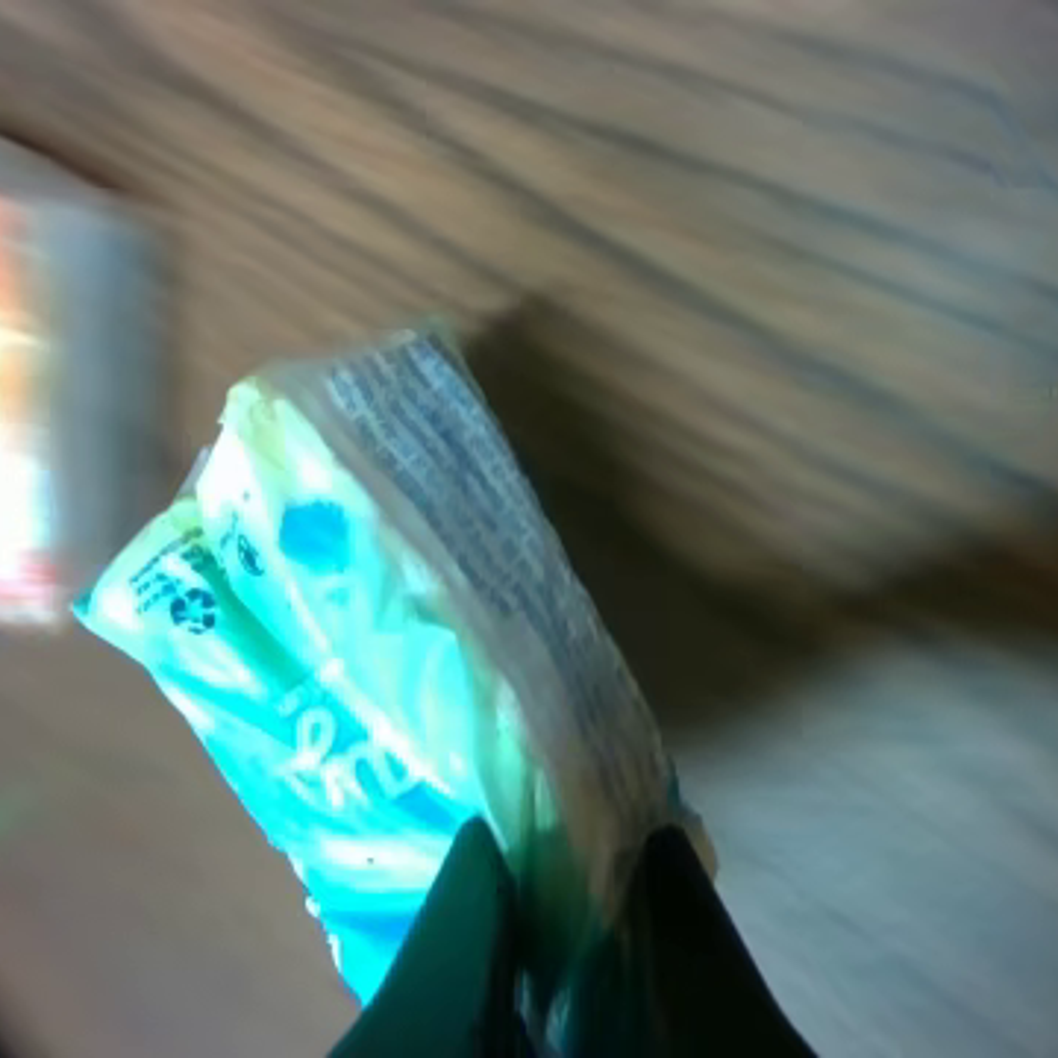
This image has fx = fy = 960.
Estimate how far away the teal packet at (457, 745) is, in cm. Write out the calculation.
Actual size ≈ 5.4 cm
Opposite edges: (222, 421), (599, 939)
Apparent size = √((599 − 222)² + (939 − 421)²) = 641 px
Distance = focal length × actual size ÷ apparent size = 960 × 5.4 ÷ 641 = 8.1 cm
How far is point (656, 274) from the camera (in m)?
0.108
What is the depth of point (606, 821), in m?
0.081
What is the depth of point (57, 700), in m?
0.227
